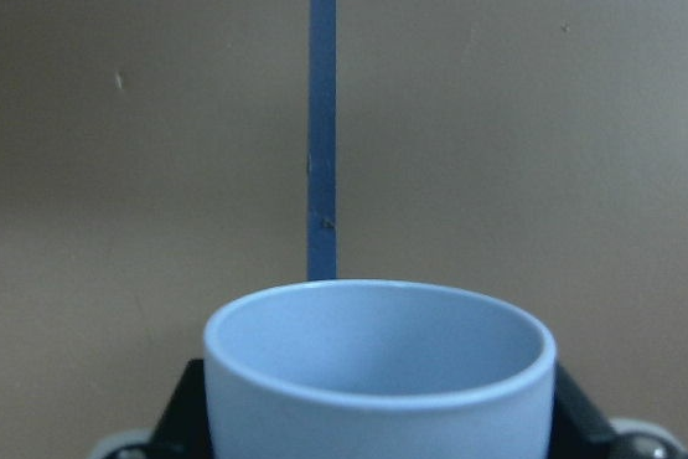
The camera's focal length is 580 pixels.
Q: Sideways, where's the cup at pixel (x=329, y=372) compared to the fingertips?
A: About 1.1 cm left, I think.
